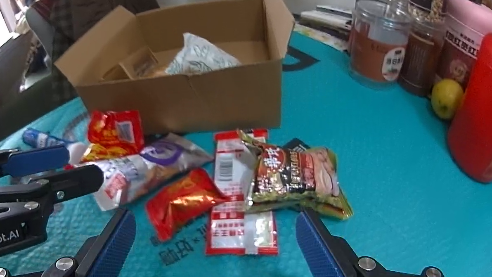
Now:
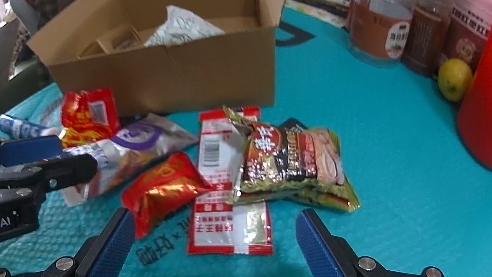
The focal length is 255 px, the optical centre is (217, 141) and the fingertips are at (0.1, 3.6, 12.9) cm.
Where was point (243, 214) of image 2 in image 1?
[252, 221]
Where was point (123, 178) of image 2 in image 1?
[148, 188]
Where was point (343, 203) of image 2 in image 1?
[338, 212]
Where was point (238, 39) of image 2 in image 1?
[250, 70]
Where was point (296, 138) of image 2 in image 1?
[298, 157]
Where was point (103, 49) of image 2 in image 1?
[127, 74]
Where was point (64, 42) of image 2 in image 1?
[89, 64]
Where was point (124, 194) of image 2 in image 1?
[149, 202]
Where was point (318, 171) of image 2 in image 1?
[316, 184]
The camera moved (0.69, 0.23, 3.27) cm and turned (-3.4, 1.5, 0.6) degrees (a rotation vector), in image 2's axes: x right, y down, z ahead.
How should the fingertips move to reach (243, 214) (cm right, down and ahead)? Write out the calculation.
In image 1: (252, 221)
Lens distortion: too large to triangulate
Depth ~ 17.3 cm
Right of the camera ~ 1.8 cm
Down from the camera ~ 5.1 cm
Offset = (right, down, depth) - fingertips = (1.8, 5.1, 17.3) - (0.1, 3.6, 12.9) = (1.7, 1.5, 4.4) cm
Between the fingers? no
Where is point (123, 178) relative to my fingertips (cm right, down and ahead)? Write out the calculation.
In image 1: (148, 188)
Lens distortion: too large to triangulate
Depth ~ 18.6 cm
Right of the camera ~ -7.2 cm
Down from the camera ~ 2.8 cm
Offset = (right, down, depth) - fingertips = (-7.2, 2.8, 18.6) - (0.1, 3.6, 12.9) = (-7.3, -0.8, 5.7) cm
Between the fingers? no
